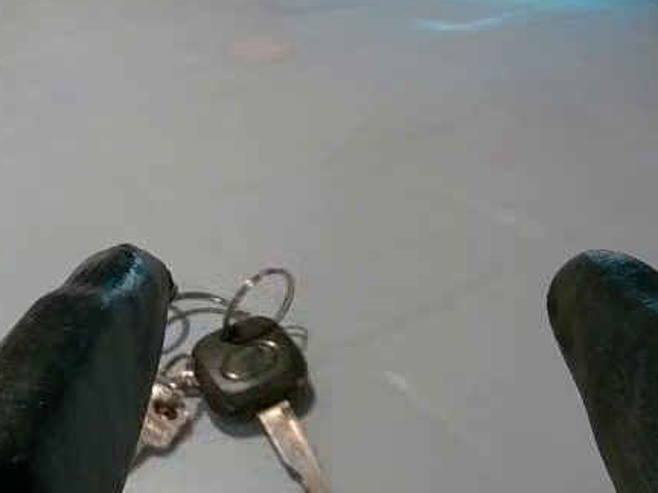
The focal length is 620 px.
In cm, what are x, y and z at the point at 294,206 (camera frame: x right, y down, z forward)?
(-1.6, -1.9, 28.6)

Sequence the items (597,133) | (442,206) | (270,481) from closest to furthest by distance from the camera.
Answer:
(270,481), (442,206), (597,133)

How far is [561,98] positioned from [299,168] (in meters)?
0.218

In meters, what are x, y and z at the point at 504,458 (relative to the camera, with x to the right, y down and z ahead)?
(0.052, 0.063, 0.185)

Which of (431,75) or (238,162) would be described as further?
(431,75)

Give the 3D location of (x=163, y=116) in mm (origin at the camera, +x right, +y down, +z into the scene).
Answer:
(-95, -75, 350)

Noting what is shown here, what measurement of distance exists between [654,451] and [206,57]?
40.9 centimetres

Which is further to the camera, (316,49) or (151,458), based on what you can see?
(316,49)

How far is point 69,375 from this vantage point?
6.4 centimetres

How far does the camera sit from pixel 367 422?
0.192 m

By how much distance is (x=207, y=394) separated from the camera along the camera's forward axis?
0.619ft

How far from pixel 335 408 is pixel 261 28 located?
0.376 m

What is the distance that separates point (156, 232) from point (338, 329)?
0.303 feet

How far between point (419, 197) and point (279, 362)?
13.7 centimetres

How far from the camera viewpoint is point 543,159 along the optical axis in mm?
351

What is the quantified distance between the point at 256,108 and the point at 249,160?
0.064 meters

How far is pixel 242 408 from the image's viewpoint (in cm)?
18.6

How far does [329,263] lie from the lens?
0.253 metres

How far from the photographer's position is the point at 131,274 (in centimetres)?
9.0

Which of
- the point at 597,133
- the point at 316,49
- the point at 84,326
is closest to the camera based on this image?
the point at 84,326

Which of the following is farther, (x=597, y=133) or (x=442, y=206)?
(x=597, y=133)

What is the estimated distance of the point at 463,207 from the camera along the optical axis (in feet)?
0.982

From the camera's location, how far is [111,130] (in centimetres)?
33.1
